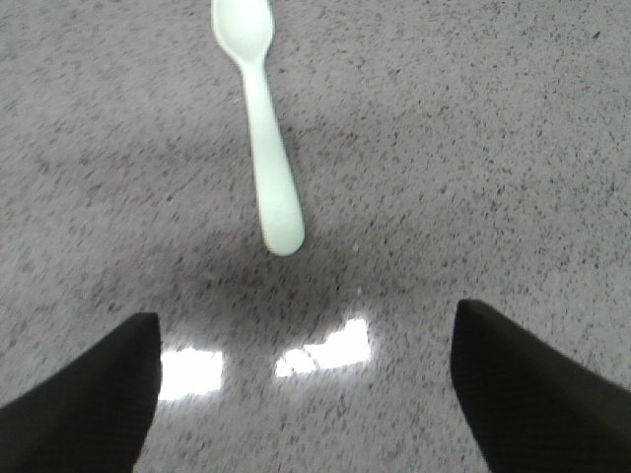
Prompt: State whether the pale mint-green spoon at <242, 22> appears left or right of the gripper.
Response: Left.

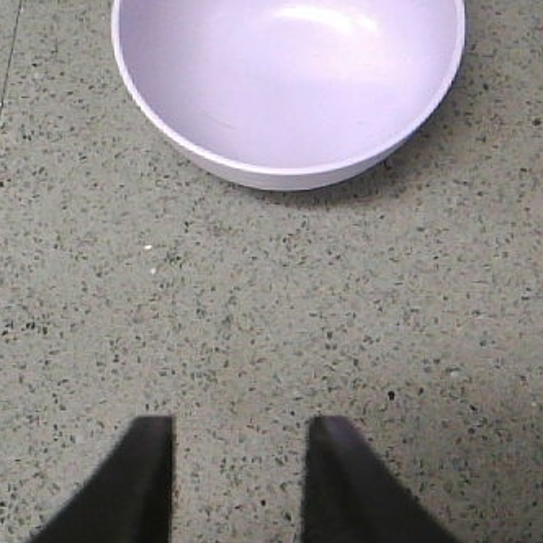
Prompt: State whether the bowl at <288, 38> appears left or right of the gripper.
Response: Right.

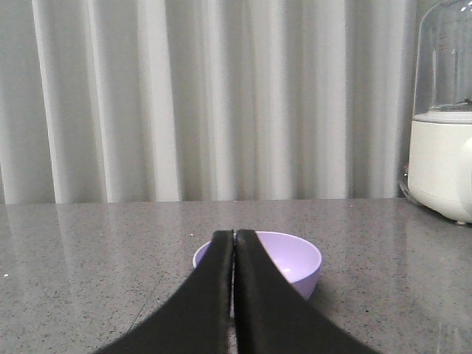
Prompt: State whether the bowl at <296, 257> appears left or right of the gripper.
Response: Right.

